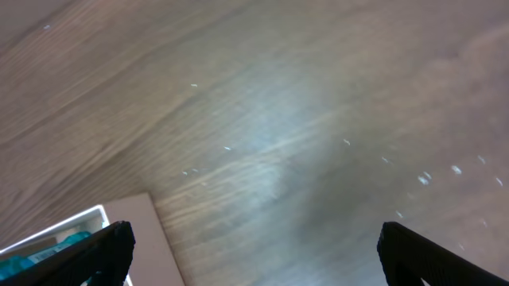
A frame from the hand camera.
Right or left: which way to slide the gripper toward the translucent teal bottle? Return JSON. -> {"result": "left"}
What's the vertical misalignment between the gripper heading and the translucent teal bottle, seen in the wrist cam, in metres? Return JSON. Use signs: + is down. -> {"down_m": 0.181}
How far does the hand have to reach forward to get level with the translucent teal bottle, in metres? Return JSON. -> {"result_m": 0.139}
